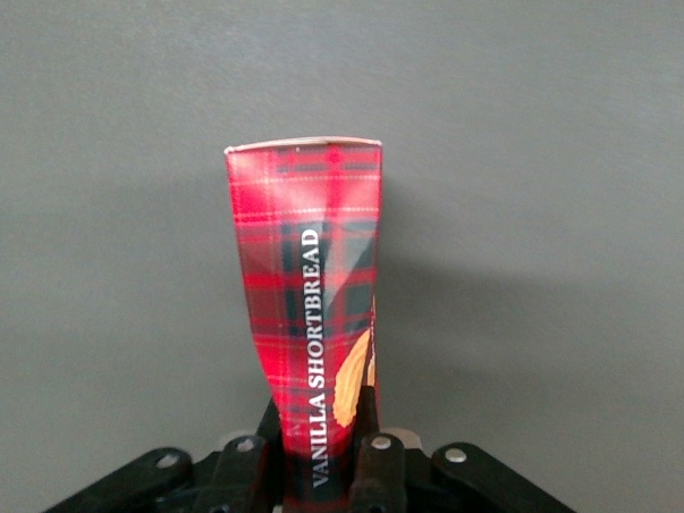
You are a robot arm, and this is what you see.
Prompt: How far from the camera would you say the spot at pixel (673, 325) is?
Response: 0.245 m.

Prompt: I need to know: is the vanilla shortbread box at pixel (313, 293) nearer the camera than the spot at pixel (393, 191) is?
Response: Yes.

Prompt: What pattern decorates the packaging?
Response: A tartan plaid

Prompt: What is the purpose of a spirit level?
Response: A spirit level is used to check whether a surface is perfectly horizontal or vertical.

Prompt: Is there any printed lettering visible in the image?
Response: Yes, there is white lettering printed on the packaging.

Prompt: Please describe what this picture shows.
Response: A black gripper holds a narrow red package of vanilla shortbread in front of a plain grey surface.

